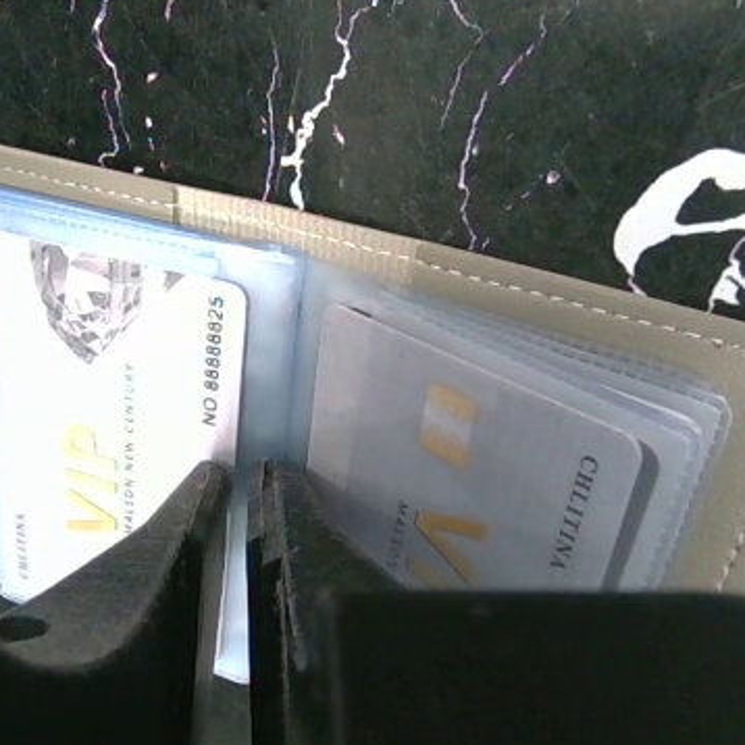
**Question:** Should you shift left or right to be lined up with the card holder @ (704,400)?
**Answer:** Right.

